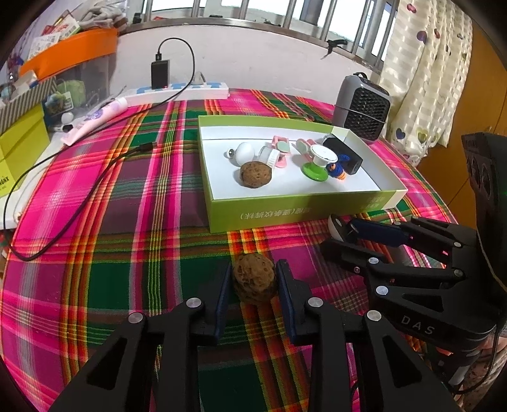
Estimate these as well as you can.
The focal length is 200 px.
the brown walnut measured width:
2.3 cm
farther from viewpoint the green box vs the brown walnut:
the green box
